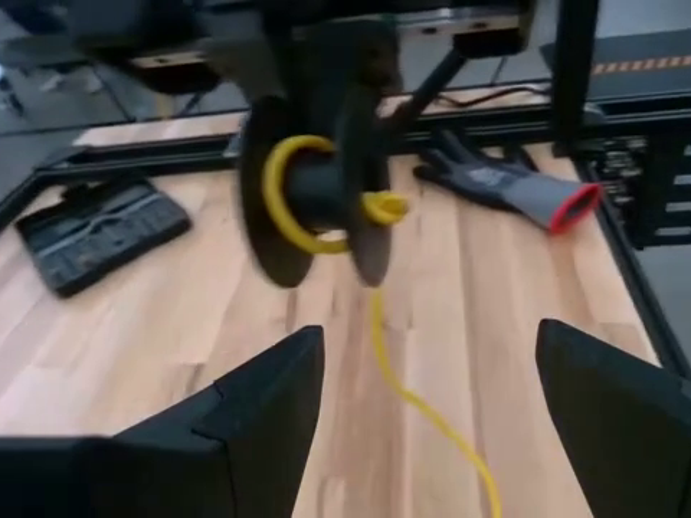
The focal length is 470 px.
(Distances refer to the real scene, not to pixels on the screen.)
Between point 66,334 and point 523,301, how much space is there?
432 millimetres

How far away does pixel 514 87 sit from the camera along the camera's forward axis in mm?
685

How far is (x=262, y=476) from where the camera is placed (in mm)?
69

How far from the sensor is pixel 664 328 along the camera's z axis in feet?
1.127

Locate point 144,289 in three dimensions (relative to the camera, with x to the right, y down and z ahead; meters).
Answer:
(-0.206, 0.032, 0.505)

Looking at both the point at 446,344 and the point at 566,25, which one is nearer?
the point at 446,344

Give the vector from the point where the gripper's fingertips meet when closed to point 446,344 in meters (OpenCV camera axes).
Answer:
(0.062, 0.050, 0.269)

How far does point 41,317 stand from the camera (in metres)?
0.505

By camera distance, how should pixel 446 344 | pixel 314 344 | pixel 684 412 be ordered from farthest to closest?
pixel 446 344 > pixel 314 344 > pixel 684 412

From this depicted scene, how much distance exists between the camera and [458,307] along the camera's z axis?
0.403 m

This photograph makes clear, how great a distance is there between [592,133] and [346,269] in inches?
14.09

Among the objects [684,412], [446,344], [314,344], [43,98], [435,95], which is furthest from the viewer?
[43,98]

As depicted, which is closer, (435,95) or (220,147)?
(435,95)

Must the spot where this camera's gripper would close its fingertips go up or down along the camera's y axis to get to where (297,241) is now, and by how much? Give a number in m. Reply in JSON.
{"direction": "up", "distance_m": 0.026}

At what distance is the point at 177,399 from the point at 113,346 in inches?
4.15

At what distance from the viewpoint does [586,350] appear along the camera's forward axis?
0.084 meters

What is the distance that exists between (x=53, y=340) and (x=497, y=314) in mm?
418

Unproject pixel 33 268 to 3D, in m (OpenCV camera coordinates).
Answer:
(-0.357, 0.011, 0.574)

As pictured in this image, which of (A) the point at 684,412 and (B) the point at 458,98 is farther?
(B) the point at 458,98

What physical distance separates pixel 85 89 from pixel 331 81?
410.1cm

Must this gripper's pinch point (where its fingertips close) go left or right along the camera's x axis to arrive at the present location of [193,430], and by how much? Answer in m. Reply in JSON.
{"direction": "left", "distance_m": 0.040}

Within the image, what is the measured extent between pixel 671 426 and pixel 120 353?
46.1 cm

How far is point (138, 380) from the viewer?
415 millimetres

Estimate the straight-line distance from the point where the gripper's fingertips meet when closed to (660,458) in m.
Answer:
0.053

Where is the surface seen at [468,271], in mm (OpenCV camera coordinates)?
(118, 12, 435)

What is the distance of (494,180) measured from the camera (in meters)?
0.509

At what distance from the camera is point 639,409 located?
6.5cm
